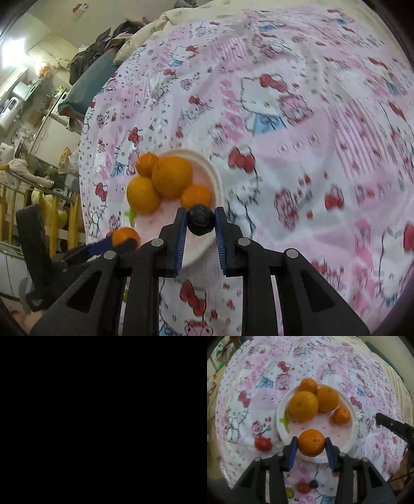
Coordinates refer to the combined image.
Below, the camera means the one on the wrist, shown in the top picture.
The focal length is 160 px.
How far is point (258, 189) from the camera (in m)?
0.187
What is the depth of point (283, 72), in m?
0.219
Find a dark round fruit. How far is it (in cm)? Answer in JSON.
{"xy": [201, 219], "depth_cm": 11.3}
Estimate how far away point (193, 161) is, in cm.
24.5
